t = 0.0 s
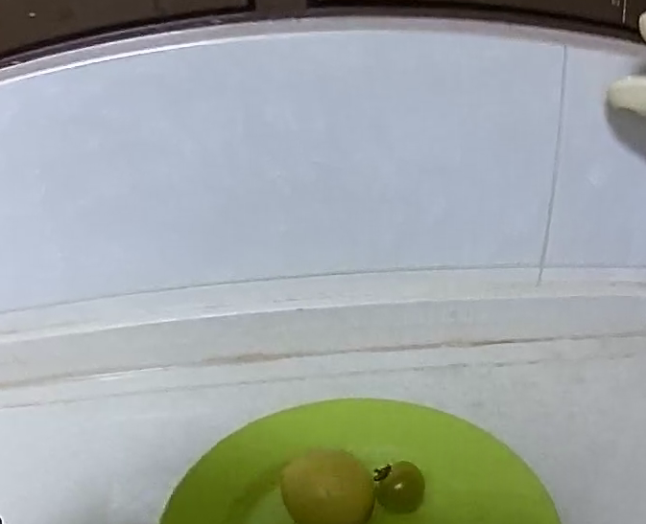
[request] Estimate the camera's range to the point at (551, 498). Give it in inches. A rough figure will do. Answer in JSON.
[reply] {"result_in": 12}
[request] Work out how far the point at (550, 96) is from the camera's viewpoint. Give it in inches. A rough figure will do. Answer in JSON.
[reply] {"result_in": 16}
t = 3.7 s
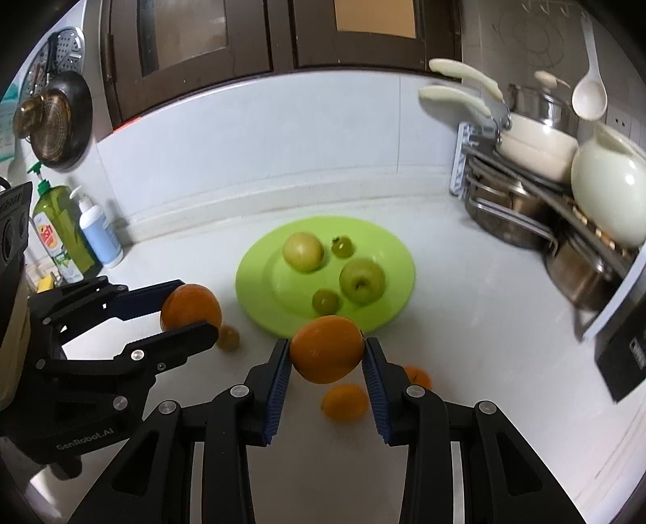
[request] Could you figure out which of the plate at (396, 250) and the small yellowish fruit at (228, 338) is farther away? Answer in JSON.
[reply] {"result": "plate"}
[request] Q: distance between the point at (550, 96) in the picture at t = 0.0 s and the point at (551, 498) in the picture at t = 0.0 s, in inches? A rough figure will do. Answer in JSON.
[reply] {"result_in": 11}
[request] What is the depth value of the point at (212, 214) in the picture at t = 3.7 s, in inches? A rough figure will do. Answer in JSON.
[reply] {"result_in": 17}
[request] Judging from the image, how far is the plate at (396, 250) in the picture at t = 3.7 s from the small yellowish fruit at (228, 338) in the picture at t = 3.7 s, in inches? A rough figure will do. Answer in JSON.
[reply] {"result_in": 9}
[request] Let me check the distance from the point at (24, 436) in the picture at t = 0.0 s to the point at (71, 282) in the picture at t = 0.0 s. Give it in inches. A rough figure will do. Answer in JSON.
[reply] {"result_in": 5}
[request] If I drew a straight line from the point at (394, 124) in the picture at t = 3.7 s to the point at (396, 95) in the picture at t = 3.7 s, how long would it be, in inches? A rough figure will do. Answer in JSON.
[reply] {"result_in": 2}
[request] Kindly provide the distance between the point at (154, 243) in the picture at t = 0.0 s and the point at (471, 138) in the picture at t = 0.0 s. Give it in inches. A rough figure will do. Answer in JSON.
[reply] {"result_in": 10}
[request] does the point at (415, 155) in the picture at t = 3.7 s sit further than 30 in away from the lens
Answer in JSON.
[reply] {"result": false}
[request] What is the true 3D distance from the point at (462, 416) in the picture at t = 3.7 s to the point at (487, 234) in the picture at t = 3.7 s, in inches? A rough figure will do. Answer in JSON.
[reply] {"result_in": 16}
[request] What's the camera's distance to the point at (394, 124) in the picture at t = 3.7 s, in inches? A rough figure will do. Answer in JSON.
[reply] {"result_in": 15}
